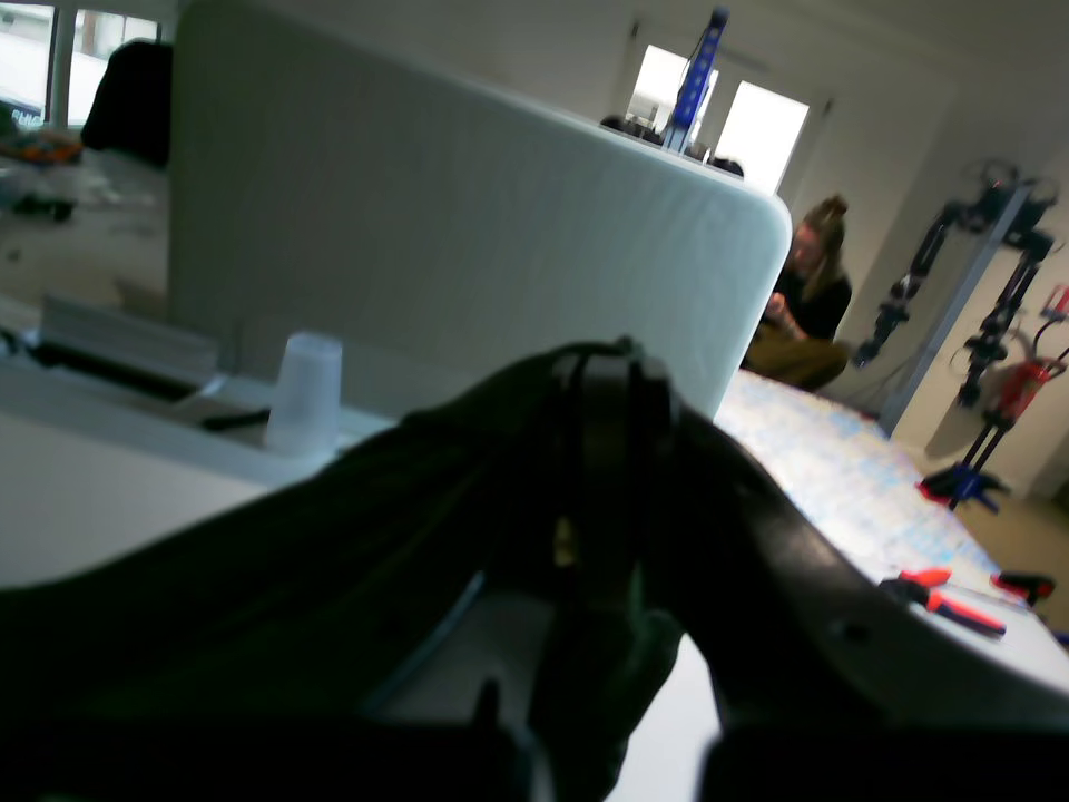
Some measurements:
The maximum extent of the white cup is roughly 14.4 centimeters.
The distance from the camera to the white cup is 71.5 centimeters.
